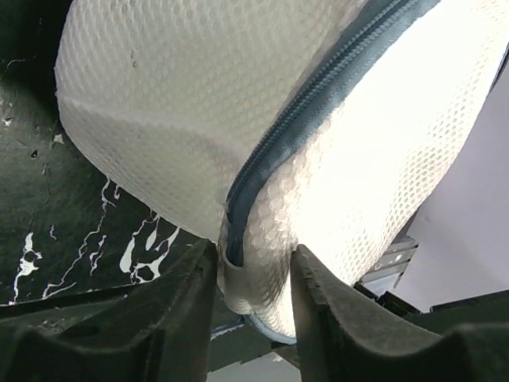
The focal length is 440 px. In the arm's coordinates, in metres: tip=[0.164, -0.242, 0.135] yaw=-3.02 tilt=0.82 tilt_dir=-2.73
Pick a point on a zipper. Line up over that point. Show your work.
Zipper: at (365, 35)
Spot straight below the gripper: (205, 220)
Offset right in the image ≈ 0.012 m
Offset up in the image ≈ 0.075 m
Image right, in the arm's axes = (cos(yaw), sin(yaw)) = (cos(-3.02), sin(-3.02)) = (-0.993, -0.121)
Image up, in the arm's axes = (-sin(yaw), cos(yaw)) = (0.121, -0.993)
Move = offset right × image right + offset up × image up = 0.012 × (-0.993, -0.121) + 0.075 × (0.121, -0.993) = (-0.003, -0.076) m
Target = tip + move = (0.164, -0.242) + (-0.003, -0.076) = (0.161, -0.318) m
Length of the move = √((-0.003)² + (-0.076)²) = 0.076 m
Lined up before moving (within 0.02 m)? 0.076 ≥ 0.02, so no
